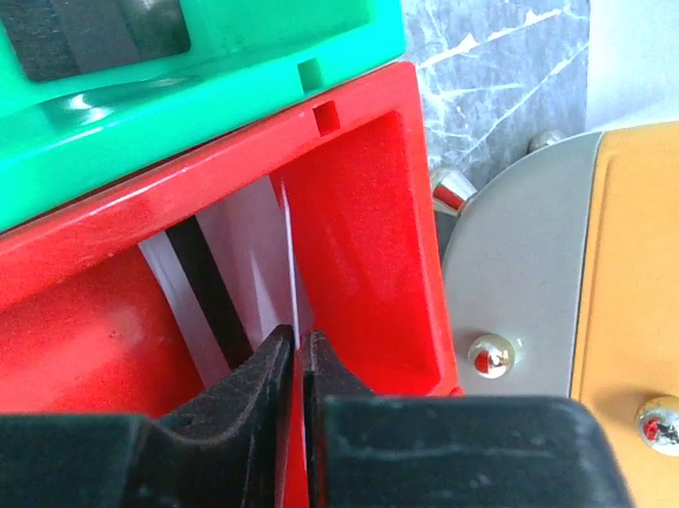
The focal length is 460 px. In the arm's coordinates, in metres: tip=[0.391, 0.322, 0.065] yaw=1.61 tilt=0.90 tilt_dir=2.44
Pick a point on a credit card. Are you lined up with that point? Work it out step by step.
Credit card: pixel (256, 235)
Where the gripper would land, going straight down: (229, 295)
Error right in the picture ≈ 0.013 m
Error up in the picture ≈ 0.023 m
Picture right, in the arm's axes = (cos(yaw), sin(yaw)) = (cos(1.61), sin(1.61)) = (-0.039, 0.999)
Picture up, in the arm's axes = (-sin(yaw), cos(yaw)) = (-0.999, -0.039)
Move = error right × picture right + error up × picture up = 0.013 × (-0.039, 0.999) + 0.023 × (-0.999, -0.039) = (-0.023, 0.012) m
Goal = tip + move = (0.391, 0.322) + (-0.023, 0.012) = (0.368, 0.334) m
Distance to move = √((-0.023)² + 0.012²) = 0.026 m
Lined up (within 0.02 m)? 0.026 ≥ 0.02, so no
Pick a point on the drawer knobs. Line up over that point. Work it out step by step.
Drawer knobs: pixel (490, 354)
Where the gripper would land, going straight down: (229, 295)
Error right in the picture ≈ 0.118 m
Error up in the picture ≈ -0.044 m
Picture right, in the arm's axes = (cos(yaw), sin(yaw)) = (cos(1.61), sin(1.61)) = (-0.039, 0.999)
Picture up, in the arm's axes = (-sin(yaw), cos(yaw)) = (-0.999, -0.039)
Move = error right × picture right + error up × picture up = 0.118 × (-0.039, 0.999) + (-0.044) × (-0.999, -0.039) = (0.039, 0.120) m
Goal = tip + move = (0.391, 0.322) + (0.039, 0.120) = (0.430, 0.442) m
Distance to move = √(0.039² + 0.120²) = 0.126 m
Lined up before the move (within 0.02 m)? 0.126 ≥ 0.02, so no
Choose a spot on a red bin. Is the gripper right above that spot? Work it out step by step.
Red bin: pixel (372, 235)
Where the gripper would land, going straight down: (229, 295)
Error right in the picture ≈ 0.024 m
Error up in the picture ≈ 0.029 m
Picture right, in the arm's axes = (cos(yaw), sin(yaw)) = (cos(1.61), sin(1.61)) = (-0.039, 0.999)
Picture up, in the arm's axes = (-sin(yaw), cos(yaw)) = (-0.999, -0.039)
Move = error right × picture right + error up × picture up = 0.024 × (-0.039, 0.999) + 0.029 × (-0.999, -0.039) = (-0.030, 0.023) m
Goal = tip + move = (0.391, 0.322) + (-0.030, 0.023) = (0.361, 0.345) m
Distance to move = √((-0.030)² + 0.023²) = 0.038 m
Lined up (within 0.02 m)? 0.038 ≥ 0.02, so no
